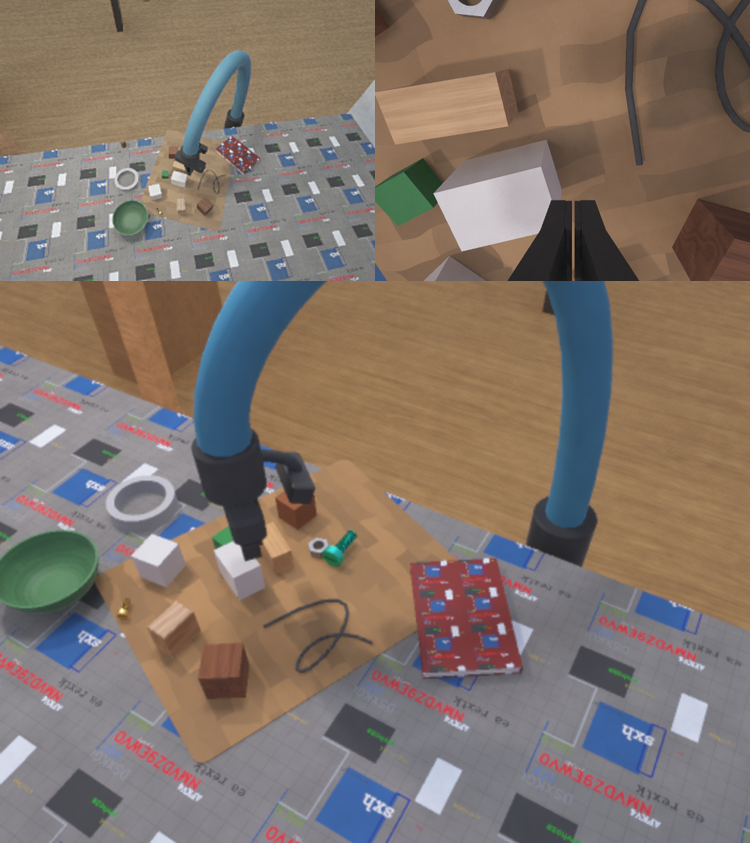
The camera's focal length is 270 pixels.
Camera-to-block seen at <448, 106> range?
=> 14.1 centimetres
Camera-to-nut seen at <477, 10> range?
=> 14.6 centimetres
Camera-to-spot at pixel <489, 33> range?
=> 16.2 centimetres
